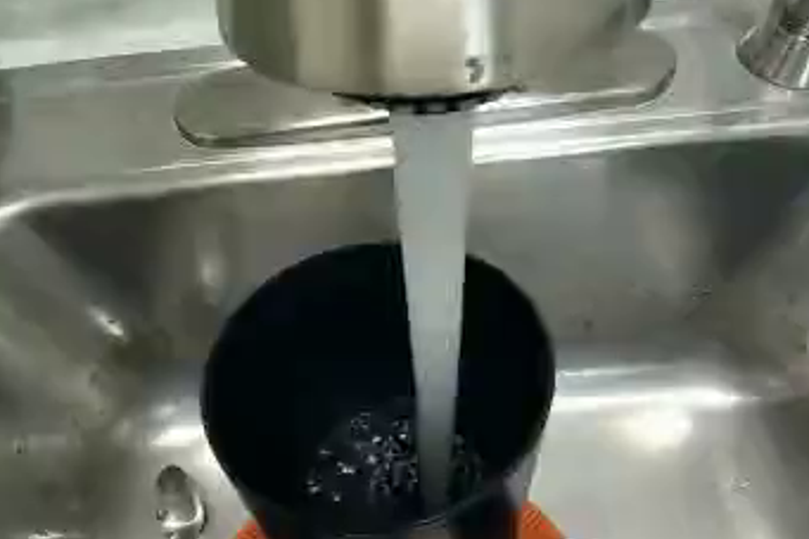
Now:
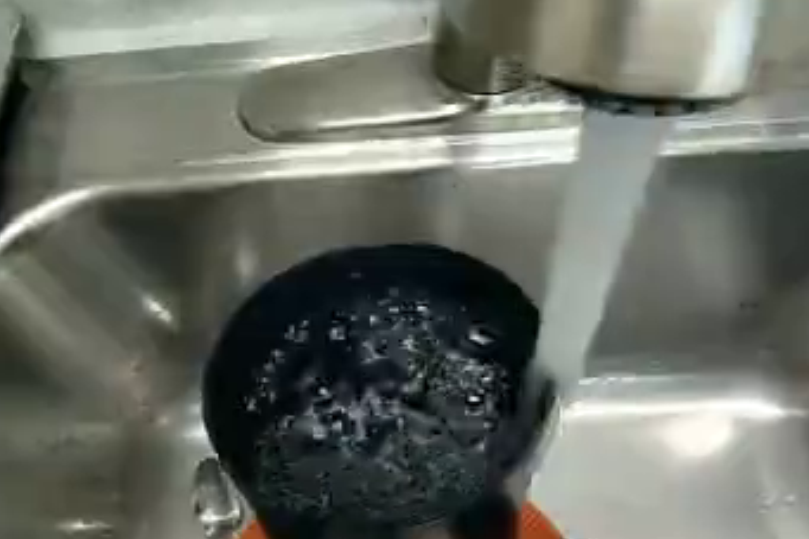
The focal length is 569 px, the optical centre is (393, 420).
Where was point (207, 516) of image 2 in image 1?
[170, 523]
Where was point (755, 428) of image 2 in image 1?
[712, 417]
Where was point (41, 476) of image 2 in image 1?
out of view
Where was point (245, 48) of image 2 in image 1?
[183, 55]
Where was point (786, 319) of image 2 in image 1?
[733, 308]
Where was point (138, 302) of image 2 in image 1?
[88, 311]
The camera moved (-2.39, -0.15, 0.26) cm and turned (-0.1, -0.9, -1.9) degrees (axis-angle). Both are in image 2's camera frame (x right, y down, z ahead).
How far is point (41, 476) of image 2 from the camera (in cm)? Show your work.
Same point in image 1: out of view, so can't triangulate
Estimated depth ≈ 31.8 cm
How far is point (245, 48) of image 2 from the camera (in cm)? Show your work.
Same point in image 1: (183, 55)
Lens distortion: small
Without the rotation = (183, 55) rotated by (0.1, 0.9, 1.9) degrees = (205, 49)
Disparity in x = 205 − 245 = -40 px
Pixels from centre = 205 − 393 = -188 px
Depth = (focal length × move right − pixels from centre × move ahead) / disparity = (569 × (-2.39) − (-188) × 0.26) / (-40) = (-1359.91 − (-48.88)) / (-40) = -1311.03 / (-40) = 32.8 cm
